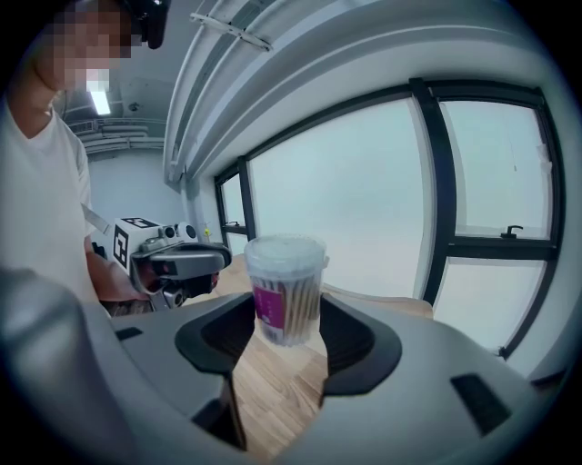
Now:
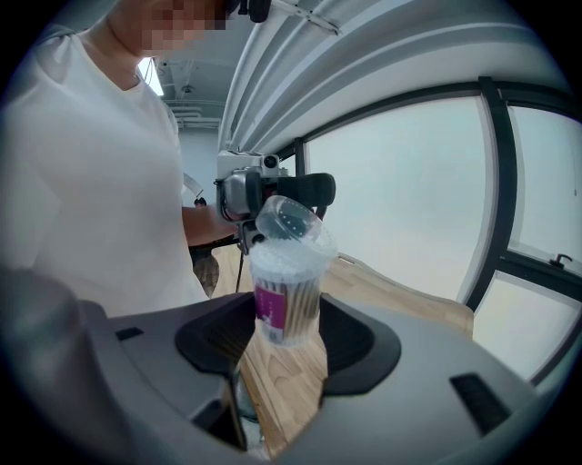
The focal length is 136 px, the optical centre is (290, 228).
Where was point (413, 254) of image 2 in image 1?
[361, 256]
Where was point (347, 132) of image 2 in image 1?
[286, 146]
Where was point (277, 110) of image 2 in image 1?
[219, 128]
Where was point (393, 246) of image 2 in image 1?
[341, 251]
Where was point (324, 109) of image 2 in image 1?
[261, 126]
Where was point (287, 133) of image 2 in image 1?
[230, 151]
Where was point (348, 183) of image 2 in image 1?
[291, 196]
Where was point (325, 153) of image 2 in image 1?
[268, 169]
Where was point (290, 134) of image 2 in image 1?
[233, 153]
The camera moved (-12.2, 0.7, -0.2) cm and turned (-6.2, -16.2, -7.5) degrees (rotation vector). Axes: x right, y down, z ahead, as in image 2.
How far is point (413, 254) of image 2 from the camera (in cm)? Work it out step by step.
Same point in image 1: (361, 256)
Lens distortion: too large to triangulate
Estimated depth ≈ 71.7 cm
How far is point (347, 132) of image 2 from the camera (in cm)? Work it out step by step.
Same point in image 1: (286, 146)
Lens distortion: too large to triangulate
Estimated depth ≈ 97.5 cm
